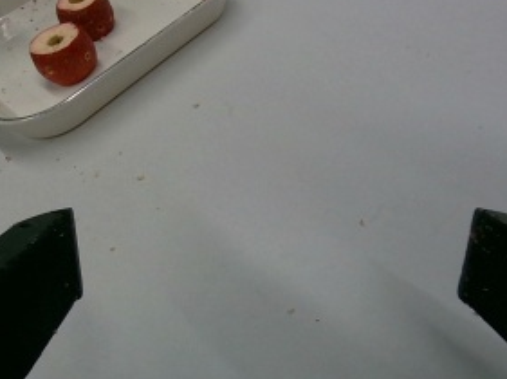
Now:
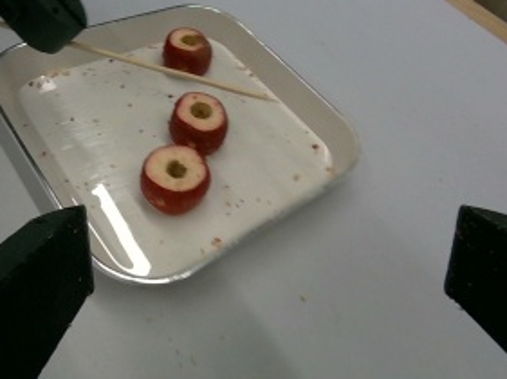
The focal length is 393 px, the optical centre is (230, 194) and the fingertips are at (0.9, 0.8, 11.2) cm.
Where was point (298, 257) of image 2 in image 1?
[190, 78]
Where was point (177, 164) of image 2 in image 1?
[56, 37]
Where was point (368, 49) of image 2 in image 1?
out of view
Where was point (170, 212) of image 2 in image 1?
[67, 82]
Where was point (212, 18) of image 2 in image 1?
out of view
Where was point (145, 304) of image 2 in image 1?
[53, 150]
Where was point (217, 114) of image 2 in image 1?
out of view
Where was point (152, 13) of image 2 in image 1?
out of view
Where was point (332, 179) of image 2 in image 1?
[202, 1]
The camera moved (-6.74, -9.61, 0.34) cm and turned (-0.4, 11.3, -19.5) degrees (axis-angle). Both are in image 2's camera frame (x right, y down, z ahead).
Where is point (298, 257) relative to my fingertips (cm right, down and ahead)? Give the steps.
Match in image 1: (190, 78)
Lens distortion: small
Corrected for the turn = (190, 78) rotated by (0.4, -11.3, 19.5) degrees = (154, 51)
Parallax in y = 51 − 257 = -206 px
Pixels from centre = 51 − 194 = -143 px
Depth = (focal length × move down − pixels from centre × move ahead) / parallax = (393 × (-9.61) − (-143) × 0.34) / (-206) = (-3776.73 − (-48.62)) / (-206) = -3728.11 / (-206) = 18.1 cm
Right of the camera = (x − centre x) × depth / focal length = (298 − 230) × 18.1 / 393 = 3.1 cm
Down from the camera = (y − centre y) × depth / focal length = (257 − 194) × 18.1 / 393 = 2.9 cm
Offset = (right, down, depth) − fingertips = (3.1, 2.9, 18.1) − (0.9, 0.8, 11.2) = (2.2, 2.1, 6.9) cm
Would the fingertips close on that exact spot? no
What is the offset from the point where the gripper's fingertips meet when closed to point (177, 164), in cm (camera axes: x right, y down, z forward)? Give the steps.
Match in image 1: (56, 37)
Lens distortion: small
Corrected for the turn = (56, 37) rotated by (0.4, -11.3, 19.5) degrees = (27, -50)
Parallax in y = -50 − 164 = -214 px
Pixels from centre = -50 − 194 = -244 px
Depth = (focal length × move down − pixels from centre × move ahead) / parallax = (393 × (-9.61) − (-244) × 0.34) / (-214) = (-3776.73 − (-82.96)) / (-214) = -3693.77 / (-214) = 17.3 cm
Right of the camera = (x − centre x) × depth / focal length = (177 − 230) × 17.3 / 393 = -2.3 cm
Down from the camera = (y − centre y) × depth / focal length = (164 − 194) × 17.3 / 393 = -1.3 cm
Offset = (right, down, depth) − fingertips = (-2.3, -1.3, 17.3) − (0.9, 0.8, 11.2) = (-3.2, -2.1, 6.1) cm
Would the fingertips close on that exact spot? no
